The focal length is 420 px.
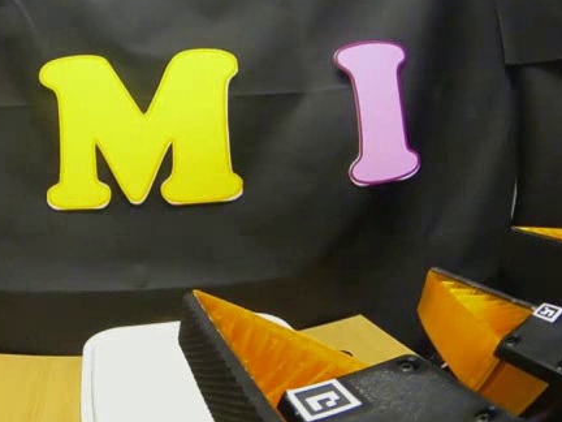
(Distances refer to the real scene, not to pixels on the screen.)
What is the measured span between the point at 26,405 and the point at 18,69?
633 mm

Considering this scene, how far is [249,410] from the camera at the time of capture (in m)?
0.093

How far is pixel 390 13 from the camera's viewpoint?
0.756m

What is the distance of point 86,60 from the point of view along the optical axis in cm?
57.9

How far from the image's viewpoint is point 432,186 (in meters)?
0.875

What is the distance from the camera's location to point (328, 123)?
77.3cm

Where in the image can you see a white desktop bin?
[148, 408]

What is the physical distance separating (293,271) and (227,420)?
72.1 centimetres

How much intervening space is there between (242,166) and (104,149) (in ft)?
0.803

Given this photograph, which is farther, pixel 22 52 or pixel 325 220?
pixel 325 220

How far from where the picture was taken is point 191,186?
0.703 metres

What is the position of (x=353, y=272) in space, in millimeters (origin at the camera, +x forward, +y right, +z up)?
(888, 164, -150)

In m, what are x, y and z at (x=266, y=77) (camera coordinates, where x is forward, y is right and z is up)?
(0.721, -0.017, 0.266)

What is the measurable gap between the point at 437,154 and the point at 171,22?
2.041 feet

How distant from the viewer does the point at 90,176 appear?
2.042ft

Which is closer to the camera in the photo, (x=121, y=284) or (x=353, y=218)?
(x=121, y=284)

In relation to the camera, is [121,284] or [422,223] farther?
[422,223]

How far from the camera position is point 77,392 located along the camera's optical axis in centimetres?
56.5
